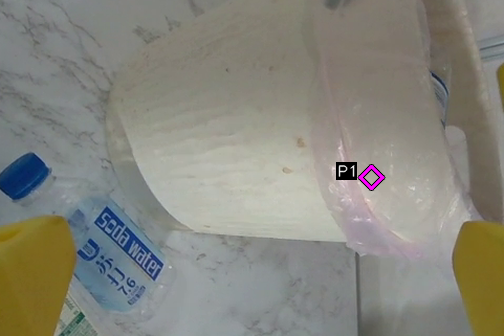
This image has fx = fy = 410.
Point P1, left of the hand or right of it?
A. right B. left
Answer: A.
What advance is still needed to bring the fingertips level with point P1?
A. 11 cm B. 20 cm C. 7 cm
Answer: A.
